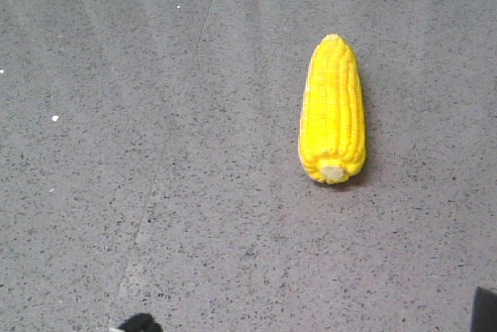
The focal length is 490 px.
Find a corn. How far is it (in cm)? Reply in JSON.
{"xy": [332, 153], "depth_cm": 34.9}
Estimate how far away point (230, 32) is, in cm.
52.9
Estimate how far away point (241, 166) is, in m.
0.395
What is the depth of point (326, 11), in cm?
55.1
